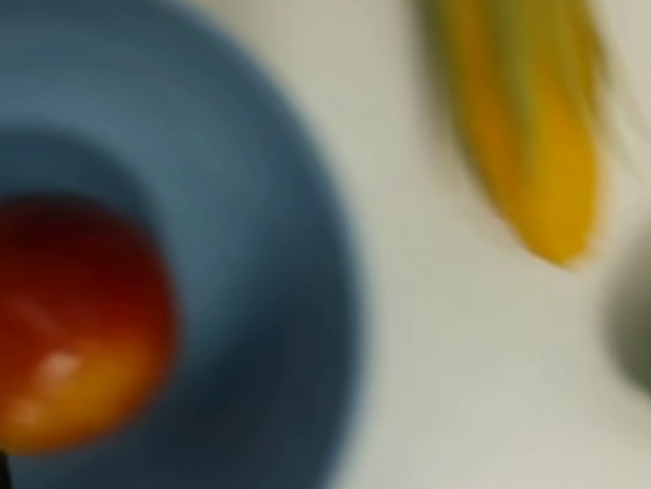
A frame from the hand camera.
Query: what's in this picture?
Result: A blue dish holding a round, glossy red and yellow object sits on a pale surface, with a yellow object with green leafy parts at the top and part of something greenish-gray at the right edge.
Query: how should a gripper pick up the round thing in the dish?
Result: Grip it gently around its sides and lift it straight up, since it's smooth and could slip or bruise.
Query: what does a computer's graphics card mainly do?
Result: renders images for the display
Query: Is the bowl at (297, 230) out past 4.9 in from the camera?
Result: yes
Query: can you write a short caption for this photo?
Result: A blurry close-up of a shiny red and yellow round object in a blue dish, with a yellow and green object nearby.
